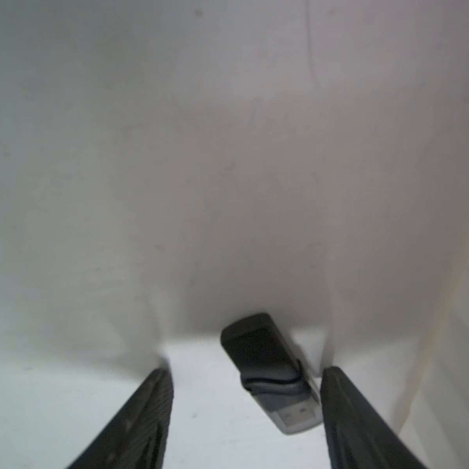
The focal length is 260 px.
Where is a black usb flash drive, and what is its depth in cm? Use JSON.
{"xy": [275, 380], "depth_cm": 8.9}
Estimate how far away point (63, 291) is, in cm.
8.0
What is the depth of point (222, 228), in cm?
7.3
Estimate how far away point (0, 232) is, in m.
0.071
